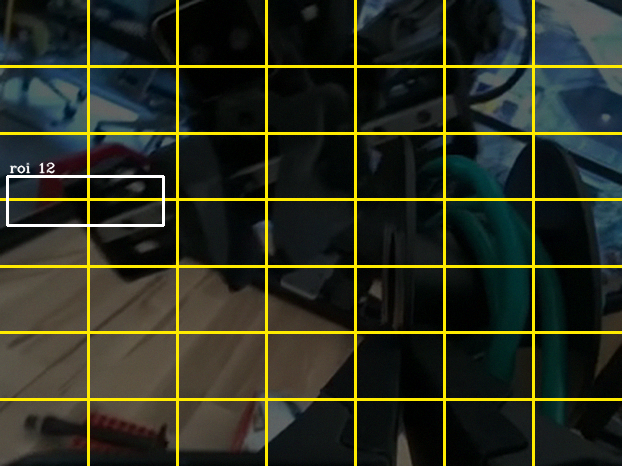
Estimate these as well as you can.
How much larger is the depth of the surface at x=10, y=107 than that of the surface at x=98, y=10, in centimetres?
106.2
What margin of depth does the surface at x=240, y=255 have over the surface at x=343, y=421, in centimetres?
13.1
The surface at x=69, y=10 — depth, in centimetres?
212.1
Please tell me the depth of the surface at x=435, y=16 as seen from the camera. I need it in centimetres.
44.1
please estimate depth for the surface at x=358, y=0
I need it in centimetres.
28.3
